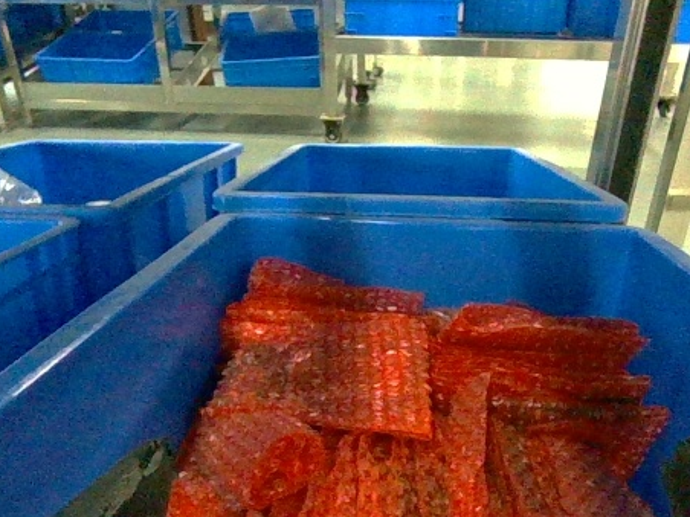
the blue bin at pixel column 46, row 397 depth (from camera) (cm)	24.8
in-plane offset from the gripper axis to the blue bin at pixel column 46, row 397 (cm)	left: 13.8, down: 8.1
